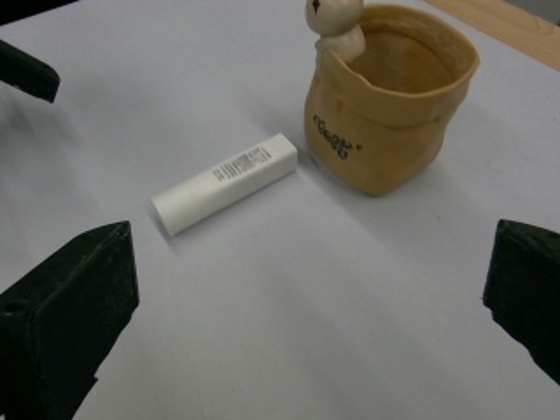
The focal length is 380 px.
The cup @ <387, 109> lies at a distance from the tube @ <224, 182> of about 9.4 centimetres.
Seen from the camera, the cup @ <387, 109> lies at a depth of 17.5 centimetres.
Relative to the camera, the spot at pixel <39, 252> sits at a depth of 21.4 centimetres.
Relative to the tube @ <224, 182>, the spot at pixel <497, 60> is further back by 8.8 centimetres.
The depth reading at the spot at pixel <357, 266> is 20.6 centimetres.
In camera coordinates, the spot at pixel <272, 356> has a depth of 18.1 centimetres.
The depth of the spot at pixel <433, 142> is 20.4 centimetres.
